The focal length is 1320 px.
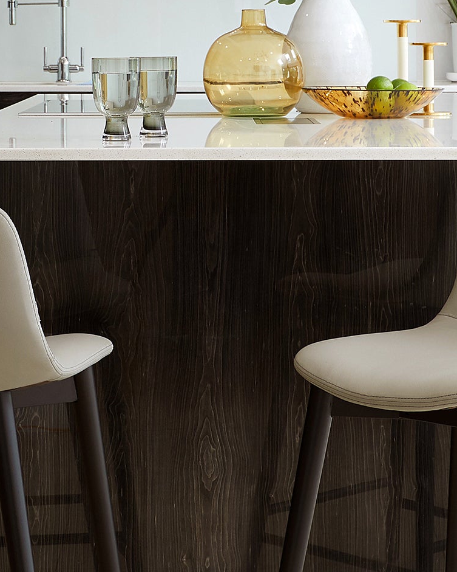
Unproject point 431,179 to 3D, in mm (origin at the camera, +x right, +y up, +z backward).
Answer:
(345, 181, -2218)

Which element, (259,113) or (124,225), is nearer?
(124,225)

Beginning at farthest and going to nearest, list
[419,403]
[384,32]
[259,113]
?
[384,32], [259,113], [419,403]

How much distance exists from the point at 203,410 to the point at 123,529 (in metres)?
0.25

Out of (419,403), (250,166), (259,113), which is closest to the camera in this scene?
(419,403)

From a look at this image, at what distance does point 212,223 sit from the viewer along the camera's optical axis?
7.37 ft

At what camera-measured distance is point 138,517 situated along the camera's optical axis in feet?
7.61

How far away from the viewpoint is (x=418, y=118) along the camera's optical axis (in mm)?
2759

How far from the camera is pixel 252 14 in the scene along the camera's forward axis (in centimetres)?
269

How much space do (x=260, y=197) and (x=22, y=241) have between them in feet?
1.35

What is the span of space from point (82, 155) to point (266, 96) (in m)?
0.80

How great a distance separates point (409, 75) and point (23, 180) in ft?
9.69

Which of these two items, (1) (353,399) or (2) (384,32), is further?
(2) (384,32)

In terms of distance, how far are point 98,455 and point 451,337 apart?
57 centimetres

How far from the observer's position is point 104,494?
2.09 metres

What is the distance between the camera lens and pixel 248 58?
2693 mm

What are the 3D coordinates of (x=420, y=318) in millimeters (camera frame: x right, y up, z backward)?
(329, -54, -2252)

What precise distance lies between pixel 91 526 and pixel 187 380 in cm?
31

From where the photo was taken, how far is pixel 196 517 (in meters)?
2.32

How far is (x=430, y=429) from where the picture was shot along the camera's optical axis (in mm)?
2240

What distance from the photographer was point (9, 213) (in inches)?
88.5

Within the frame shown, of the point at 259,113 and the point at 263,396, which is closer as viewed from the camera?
the point at 263,396

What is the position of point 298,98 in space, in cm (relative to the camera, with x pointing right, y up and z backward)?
(16, 41, -290)
